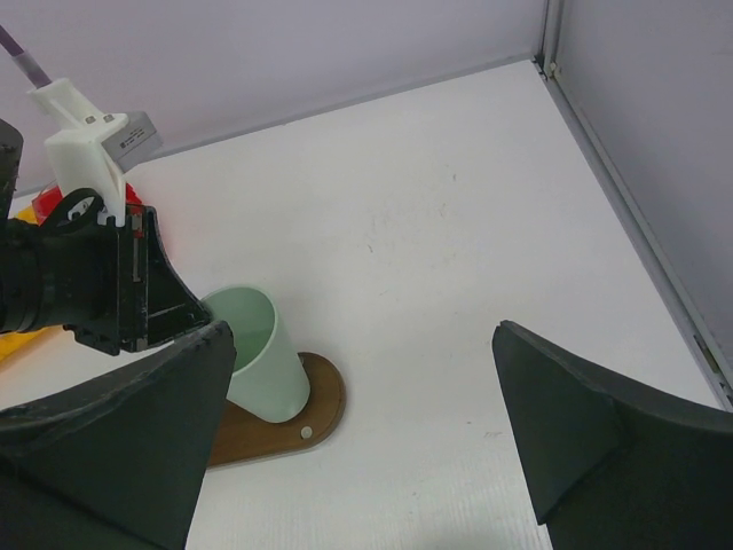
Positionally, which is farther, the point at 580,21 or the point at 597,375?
the point at 580,21

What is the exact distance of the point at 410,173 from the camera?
0.613 meters

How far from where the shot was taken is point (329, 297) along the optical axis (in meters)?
0.539

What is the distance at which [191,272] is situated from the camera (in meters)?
0.609

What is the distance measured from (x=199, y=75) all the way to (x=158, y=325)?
50.5 centimetres

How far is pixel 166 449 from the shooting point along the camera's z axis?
10.0 centimetres

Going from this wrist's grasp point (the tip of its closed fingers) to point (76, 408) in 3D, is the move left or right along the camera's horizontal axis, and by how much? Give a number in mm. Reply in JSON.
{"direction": "left", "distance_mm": 48}

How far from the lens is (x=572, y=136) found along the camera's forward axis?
0.584 meters

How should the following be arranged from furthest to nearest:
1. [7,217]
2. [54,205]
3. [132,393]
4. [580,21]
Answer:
1. [54,205]
2. [580,21]
3. [7,217]
4. [132,393]

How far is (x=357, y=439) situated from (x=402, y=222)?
0.887ft

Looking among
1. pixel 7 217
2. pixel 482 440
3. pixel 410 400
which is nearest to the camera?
pixel 7 217

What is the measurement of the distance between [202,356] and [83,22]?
68.8cm

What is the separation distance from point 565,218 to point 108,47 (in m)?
0.662

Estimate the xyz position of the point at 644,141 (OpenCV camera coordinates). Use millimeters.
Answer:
(322, -159, 515)

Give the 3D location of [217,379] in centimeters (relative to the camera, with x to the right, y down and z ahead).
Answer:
(-4.5, 3.0, 13.2)

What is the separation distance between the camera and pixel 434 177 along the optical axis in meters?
0.601

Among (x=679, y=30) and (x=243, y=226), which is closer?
(x=679, y=30)

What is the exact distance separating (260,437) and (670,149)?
52.3cm

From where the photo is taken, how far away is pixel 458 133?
0.633 m

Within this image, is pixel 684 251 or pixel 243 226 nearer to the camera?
pixel 684 251

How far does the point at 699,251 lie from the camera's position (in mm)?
458

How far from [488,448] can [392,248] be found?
256mm

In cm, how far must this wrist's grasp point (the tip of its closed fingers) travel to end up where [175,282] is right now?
23.4

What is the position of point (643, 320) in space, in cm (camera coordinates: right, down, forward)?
(27.6, 4.2, 44.4)

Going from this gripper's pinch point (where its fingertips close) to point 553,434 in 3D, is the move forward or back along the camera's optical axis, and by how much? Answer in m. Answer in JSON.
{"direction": "back", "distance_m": 0.046}

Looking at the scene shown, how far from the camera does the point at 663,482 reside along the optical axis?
2.57 inches

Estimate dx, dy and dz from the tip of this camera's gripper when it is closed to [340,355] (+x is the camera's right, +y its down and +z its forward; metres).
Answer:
(-0.029, 0.069, 0.347)
